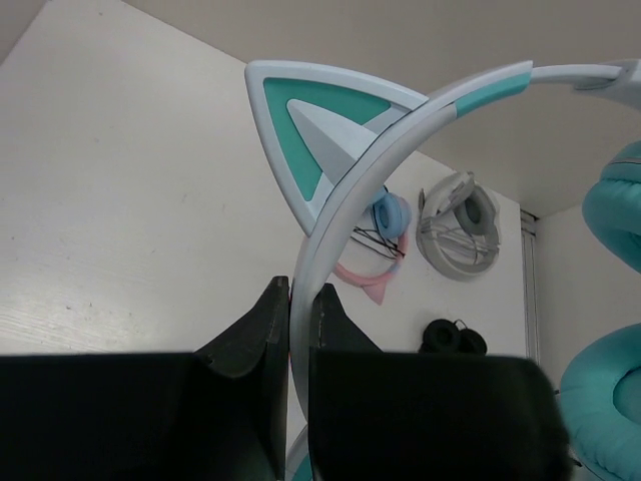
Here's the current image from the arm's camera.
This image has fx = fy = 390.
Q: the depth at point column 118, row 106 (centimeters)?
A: 63.3 centimeters.
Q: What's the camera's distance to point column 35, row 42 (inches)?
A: 23.8 inches.
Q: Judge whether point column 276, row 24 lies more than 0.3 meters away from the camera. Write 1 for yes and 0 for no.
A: 1
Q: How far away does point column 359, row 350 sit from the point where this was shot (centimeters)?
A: 8.0 centimeters.
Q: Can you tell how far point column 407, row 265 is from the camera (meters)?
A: 0.802 meters.
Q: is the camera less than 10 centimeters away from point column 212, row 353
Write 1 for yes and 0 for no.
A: 1
